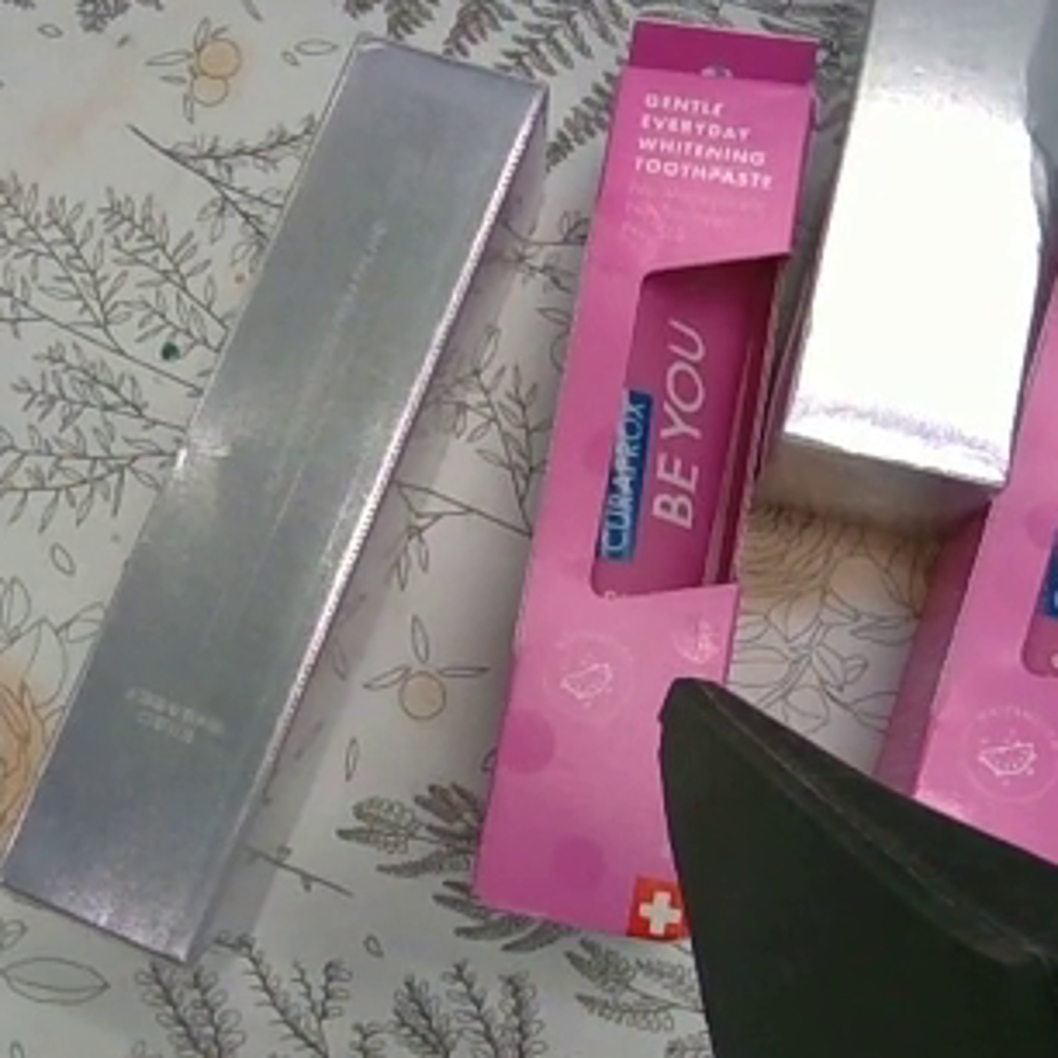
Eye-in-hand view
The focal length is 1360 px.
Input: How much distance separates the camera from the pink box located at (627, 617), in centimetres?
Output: From the viewpoint of this photo, the pink box located at (627, 617) is 23.5 cm away.
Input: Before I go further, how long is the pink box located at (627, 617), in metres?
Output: Along its longest axis, the pink box located at (627, 617) measures 0.172 m.
